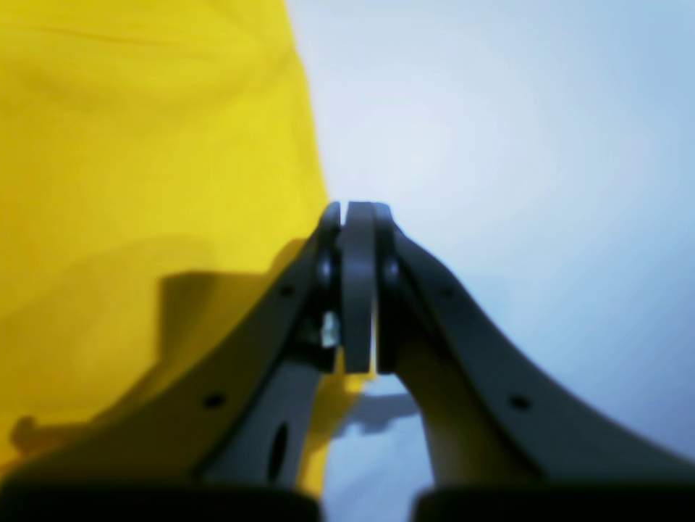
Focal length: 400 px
distance the spot at (559, 154) to the T-shirt @ (83, 146) (centimetres): 21.4
the spot at (23, 310) ↔ the spot at (143, 241) distance (centimetres): 4.3
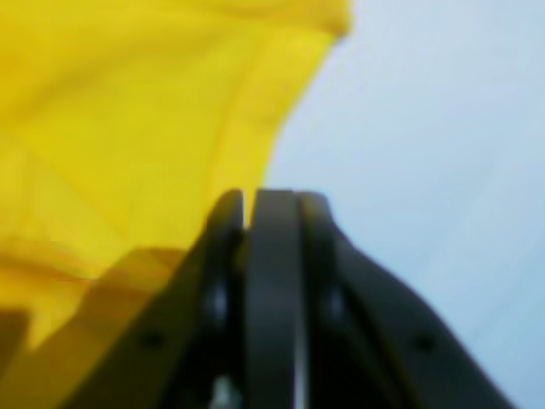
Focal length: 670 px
distance the spot at (43, 138) to the spot at (437, 268) (centimetres): 12.0
the spot at (34, 158) ↔ the spot at (363, 278) distance (centimetres): 9.8
